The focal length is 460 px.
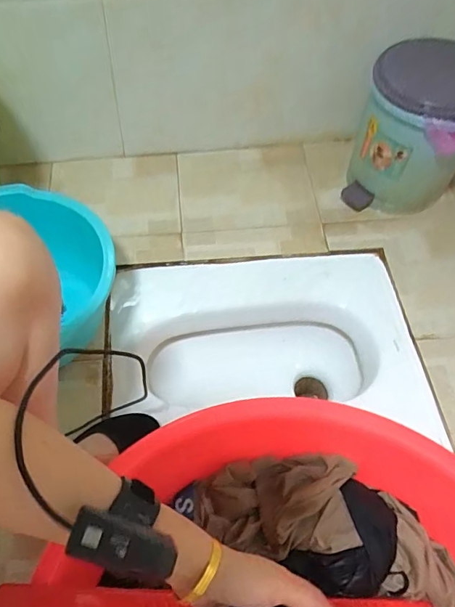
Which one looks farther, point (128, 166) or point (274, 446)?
point (128, 166)

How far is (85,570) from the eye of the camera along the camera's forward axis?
44.6 cm

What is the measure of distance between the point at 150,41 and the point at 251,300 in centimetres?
50.4

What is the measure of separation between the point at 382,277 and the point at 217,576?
28.66 inches

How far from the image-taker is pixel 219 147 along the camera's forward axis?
1.162 meters

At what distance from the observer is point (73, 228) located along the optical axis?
2.721 feet

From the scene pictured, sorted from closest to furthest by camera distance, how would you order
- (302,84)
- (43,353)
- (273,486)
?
1. (43,353)
2. (273,486)
3. (302,84)

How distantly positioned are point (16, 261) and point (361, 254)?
0.786 metres

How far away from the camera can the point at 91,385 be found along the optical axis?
79.5cm

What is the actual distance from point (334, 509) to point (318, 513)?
2.1 cm

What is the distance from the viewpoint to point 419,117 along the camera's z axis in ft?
2.895

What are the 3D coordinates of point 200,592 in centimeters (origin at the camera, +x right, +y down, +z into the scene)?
(-2.0, 22.2, 32.3)

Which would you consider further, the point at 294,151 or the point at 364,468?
the point at 294,151

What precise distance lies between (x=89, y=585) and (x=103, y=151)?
3.218 ft

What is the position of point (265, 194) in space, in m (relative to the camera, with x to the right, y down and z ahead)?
(0.077, -0.231, 1.068)

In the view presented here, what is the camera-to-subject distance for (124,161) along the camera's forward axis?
3.661ft

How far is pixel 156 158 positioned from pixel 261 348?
517mm

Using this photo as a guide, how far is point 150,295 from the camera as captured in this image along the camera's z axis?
3.023 ft

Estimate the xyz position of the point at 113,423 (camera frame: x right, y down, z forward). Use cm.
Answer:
(-19.1, 20.1, 72.3)

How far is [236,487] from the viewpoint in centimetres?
60.8

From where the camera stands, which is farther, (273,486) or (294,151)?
(294,151)

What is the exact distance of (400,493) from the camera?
61.0cm

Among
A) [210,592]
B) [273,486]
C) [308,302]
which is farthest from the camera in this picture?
[308,302]
